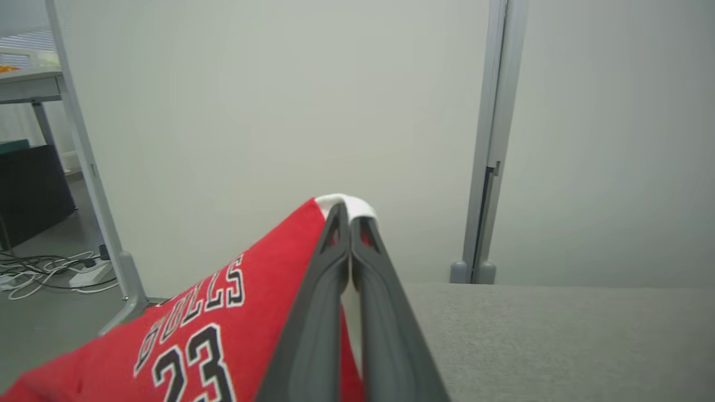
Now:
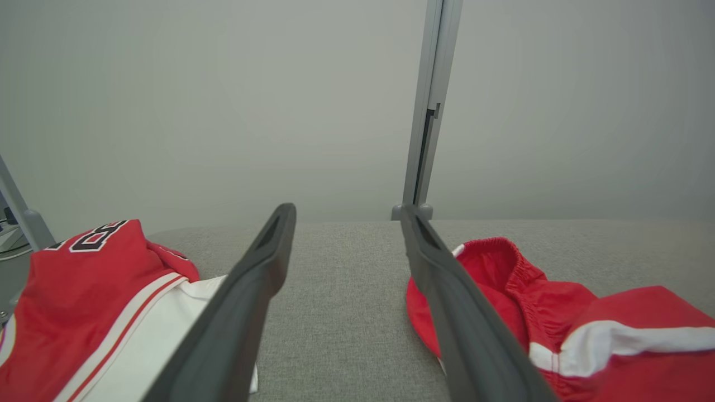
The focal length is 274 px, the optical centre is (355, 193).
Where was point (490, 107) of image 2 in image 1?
[555, 164]
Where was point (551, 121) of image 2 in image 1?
[626, 176]
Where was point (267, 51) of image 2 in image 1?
[335, 119]
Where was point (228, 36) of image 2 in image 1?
[302, 109]
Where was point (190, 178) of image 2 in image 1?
[259, 230]
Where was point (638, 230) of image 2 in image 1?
out of view
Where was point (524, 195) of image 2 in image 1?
[600, 256]
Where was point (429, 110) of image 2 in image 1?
[488, 168]
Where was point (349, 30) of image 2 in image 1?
[408, 99]
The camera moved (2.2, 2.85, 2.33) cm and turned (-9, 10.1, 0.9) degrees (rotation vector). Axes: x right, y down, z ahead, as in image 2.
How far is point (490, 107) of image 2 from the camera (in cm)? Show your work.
Match in image 1: (555, 164)
Lens distortion: small
Without the rotation = (555, 164) rotated by (9, -10.1, -0.9) degrees = (492, 122)
Shift in y = 122 − 107 = 15 px
Pixels from centre = 122 − 193 = -71 px
Depth = (focal length × move down − pixels from centre × move ahead) / shift = (274 × 2.85 − (-71) × 2.33) / 15 = (780.9 − (-165.43)) / 15 = 946.33 / 15 = 63.1 cm
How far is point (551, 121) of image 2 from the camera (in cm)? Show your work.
Match in image 1: (626, 176)
Lens distortion: too large to triangulate
Estimated depth ≈ 63.7 cm
